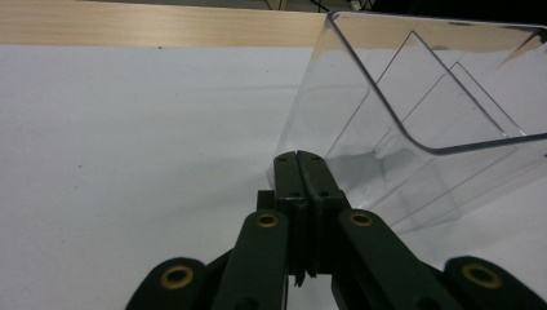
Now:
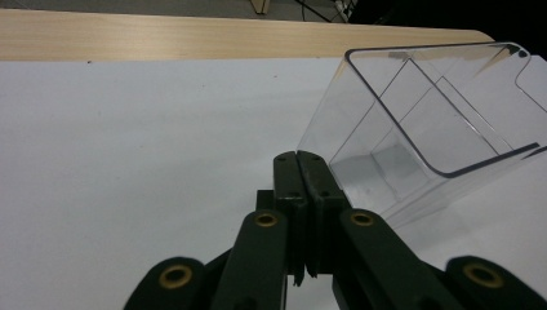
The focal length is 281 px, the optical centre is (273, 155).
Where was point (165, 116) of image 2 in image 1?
[237, 99]
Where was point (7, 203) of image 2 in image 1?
[109, 174]
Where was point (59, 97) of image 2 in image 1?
[139, 79]
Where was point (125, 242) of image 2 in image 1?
[219, 213]
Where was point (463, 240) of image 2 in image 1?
[532, 224]
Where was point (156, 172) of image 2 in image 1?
[237, 150]
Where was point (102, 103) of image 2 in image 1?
[178, 86]
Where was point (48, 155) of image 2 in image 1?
[137, 132]
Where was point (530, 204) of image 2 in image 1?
out of view
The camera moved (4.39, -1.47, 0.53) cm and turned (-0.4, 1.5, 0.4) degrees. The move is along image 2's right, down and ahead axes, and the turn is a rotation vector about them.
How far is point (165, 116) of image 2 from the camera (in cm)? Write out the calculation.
Match in image 1: (237, 99)
Lens distortion: small
With the camera's turn undone = (237, 99) rotated by (0.4, -1.5, -0.4) degrees = (229, 97)
Shift in x = 229 − 165 = 64 px
Pixels from centre = 229 − 273 = -44 px
Depth = (focal length × move right − pixels from centre × move ahead) / shift = (281 × 4.39 − (-44) × 0.53) / 64 = (1233.59 − (-23.32)) / 64 = 1256.91 / 64 = 19.6 cm
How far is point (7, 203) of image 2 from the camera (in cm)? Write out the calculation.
Match in image 1: (109, 174)
Lens distortion: small
With the camera's turn undone = (109, 174) rotated by (0.4, -1.5, -0.4) degrees = (99, 174)
Shift in x = 99 − 7 = 92 px
Pixels from centre = 99 − 273 = -174 px
Depth = (focal length × move right − pixels from centre × move ahead) / shift = (281 × 4.39 − (-174) × 0.53) / 92 = (1233.59 − (-92.22)) / 92 = 1325.81 / 92 = 14.4 cm
